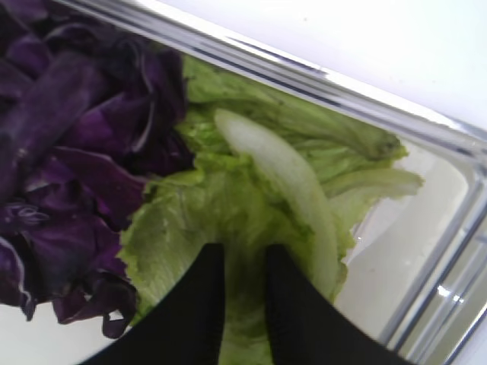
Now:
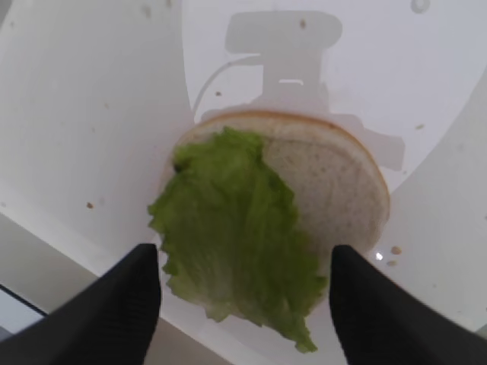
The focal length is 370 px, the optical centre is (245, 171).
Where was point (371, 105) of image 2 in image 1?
out of view
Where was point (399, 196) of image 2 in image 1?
out of view
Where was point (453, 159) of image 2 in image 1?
out of view
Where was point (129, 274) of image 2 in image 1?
on the gripper
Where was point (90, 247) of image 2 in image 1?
out of view
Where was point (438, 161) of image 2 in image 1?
out of view
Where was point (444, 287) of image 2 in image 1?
out of view
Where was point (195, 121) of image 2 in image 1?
out of view
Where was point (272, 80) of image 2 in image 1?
out of view
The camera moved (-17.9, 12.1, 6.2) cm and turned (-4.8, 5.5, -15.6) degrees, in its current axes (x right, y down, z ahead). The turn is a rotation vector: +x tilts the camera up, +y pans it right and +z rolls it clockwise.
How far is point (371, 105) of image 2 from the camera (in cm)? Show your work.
Same point in image 1: out of view, so can't triangulate
Estimated depth ≈ 13.6 cm
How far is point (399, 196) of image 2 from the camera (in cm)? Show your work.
Same point in image 1: out of view, so can't triangulate
Estimated depth ≈ 14.7 cm
